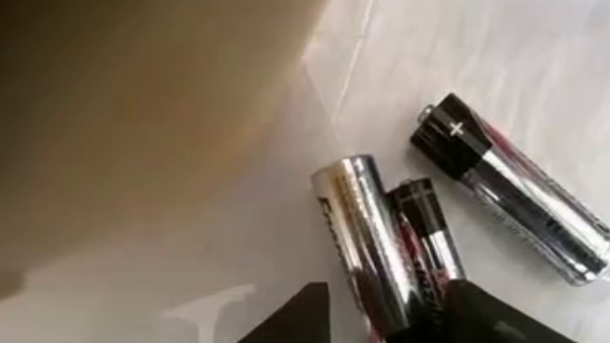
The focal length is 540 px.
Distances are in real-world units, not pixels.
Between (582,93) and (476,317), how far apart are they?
77 mm

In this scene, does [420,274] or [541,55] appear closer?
[420,274]

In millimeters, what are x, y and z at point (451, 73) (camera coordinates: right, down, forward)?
(36, -24, 134)

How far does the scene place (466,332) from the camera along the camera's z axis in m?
0.088

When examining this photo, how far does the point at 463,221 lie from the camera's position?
0.127m

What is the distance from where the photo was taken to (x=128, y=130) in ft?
0.430

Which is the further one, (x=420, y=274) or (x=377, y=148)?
(x=377, y=148)

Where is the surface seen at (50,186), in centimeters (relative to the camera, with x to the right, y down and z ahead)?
(-6.0, 0.4, 12.9)

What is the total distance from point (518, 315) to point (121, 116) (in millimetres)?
99

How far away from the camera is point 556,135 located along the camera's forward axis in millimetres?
131

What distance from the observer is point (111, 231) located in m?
0.128

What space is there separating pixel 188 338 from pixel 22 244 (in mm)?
45

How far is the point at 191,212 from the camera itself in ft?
0.421

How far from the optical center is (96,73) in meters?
0.133

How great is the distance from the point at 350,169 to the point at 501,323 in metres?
0.046

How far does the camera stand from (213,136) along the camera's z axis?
131 millimetres

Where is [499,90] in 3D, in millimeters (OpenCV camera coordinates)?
(48, -20, 133)

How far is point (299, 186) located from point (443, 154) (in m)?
0.035

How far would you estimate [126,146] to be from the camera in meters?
0.130

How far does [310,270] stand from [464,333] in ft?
0.149

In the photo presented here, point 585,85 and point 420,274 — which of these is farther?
point 585,85
